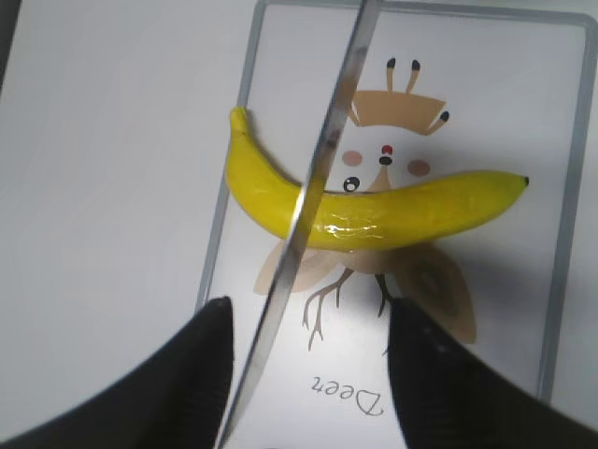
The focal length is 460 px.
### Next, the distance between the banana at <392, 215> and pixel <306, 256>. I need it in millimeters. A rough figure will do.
~71mm

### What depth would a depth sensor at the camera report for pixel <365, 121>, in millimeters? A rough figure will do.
~300mm

